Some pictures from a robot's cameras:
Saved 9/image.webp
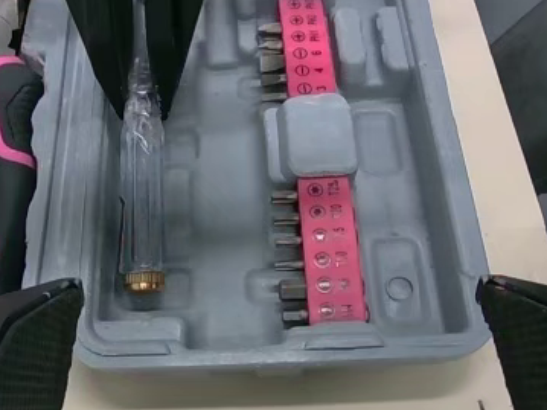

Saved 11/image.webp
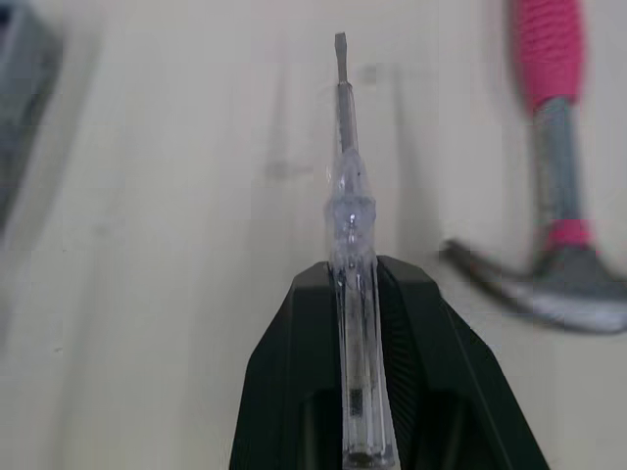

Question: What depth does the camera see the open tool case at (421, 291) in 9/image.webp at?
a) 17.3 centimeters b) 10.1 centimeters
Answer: a

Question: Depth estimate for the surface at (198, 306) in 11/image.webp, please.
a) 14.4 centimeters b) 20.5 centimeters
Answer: a

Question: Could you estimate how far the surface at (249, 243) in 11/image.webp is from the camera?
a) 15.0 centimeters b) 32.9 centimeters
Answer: a

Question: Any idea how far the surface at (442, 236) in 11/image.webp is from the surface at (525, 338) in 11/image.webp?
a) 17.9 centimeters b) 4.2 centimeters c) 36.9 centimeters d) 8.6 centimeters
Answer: b

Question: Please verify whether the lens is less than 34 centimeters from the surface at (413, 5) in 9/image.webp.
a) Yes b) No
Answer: a

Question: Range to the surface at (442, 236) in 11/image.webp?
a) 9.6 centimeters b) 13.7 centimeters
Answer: b

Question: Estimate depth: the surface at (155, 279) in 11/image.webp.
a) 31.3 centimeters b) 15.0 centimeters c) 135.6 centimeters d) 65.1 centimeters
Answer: b

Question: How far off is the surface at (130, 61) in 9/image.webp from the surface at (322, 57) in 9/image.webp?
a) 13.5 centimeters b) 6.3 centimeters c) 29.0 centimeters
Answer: b

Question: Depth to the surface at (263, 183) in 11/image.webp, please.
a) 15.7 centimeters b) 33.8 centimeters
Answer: a

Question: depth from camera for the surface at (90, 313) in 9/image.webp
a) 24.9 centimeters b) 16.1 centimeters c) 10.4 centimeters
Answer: b

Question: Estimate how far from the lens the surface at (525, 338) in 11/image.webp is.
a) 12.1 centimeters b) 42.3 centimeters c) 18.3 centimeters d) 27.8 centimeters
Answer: a

